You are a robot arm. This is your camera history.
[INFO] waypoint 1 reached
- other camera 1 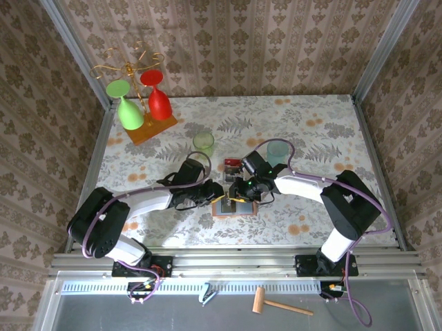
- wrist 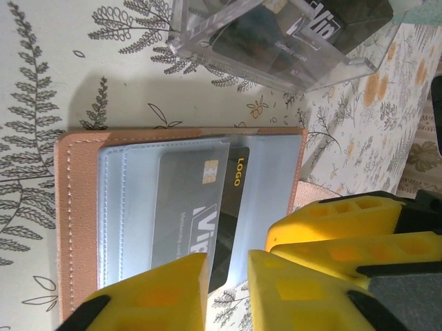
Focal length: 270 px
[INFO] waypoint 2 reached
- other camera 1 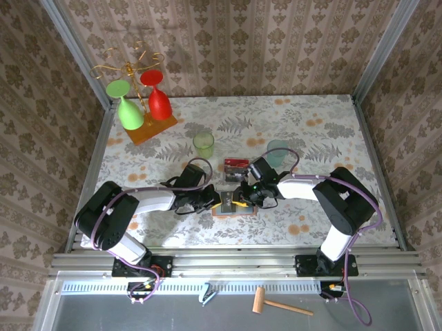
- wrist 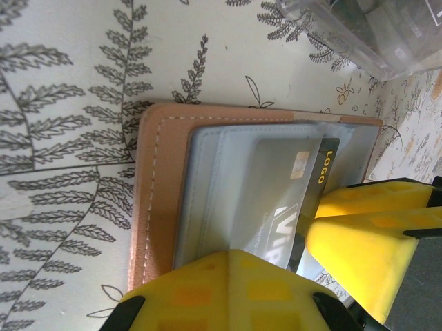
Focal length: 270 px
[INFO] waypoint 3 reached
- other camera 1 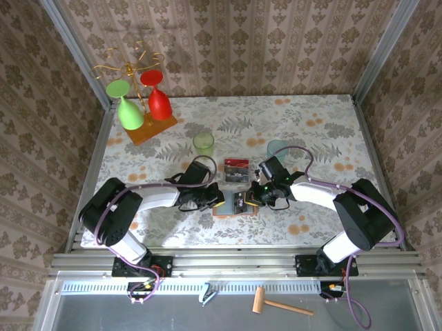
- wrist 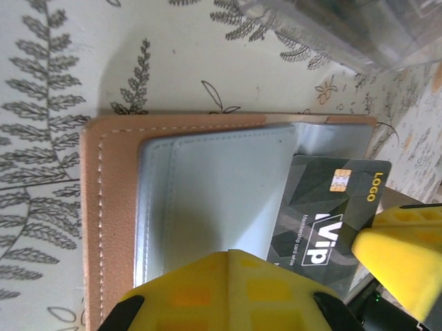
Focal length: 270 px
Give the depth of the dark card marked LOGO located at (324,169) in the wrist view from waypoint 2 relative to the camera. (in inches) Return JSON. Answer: {"answer_in": 5.1}
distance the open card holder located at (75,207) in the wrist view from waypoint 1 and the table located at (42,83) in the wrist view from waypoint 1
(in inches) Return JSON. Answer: {"answer_in": 1.6}
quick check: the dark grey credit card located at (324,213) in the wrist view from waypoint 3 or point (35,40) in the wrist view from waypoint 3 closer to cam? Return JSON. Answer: {"answer": "point (35,40) in the wrist view from waypoint 3"}
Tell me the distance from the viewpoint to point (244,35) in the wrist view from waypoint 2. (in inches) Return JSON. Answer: {"answer_in": 3.0}
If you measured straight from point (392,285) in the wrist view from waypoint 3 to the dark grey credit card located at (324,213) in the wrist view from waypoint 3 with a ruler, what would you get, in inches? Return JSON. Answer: {"answer_in": 1.7}
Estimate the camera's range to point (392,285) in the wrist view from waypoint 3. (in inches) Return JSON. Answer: {"answer_in": 4.8}
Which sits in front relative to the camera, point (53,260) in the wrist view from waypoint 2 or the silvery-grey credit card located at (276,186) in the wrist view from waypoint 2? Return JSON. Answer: {"answer": "point (53,260) in the wrist view from waypoint 2"}
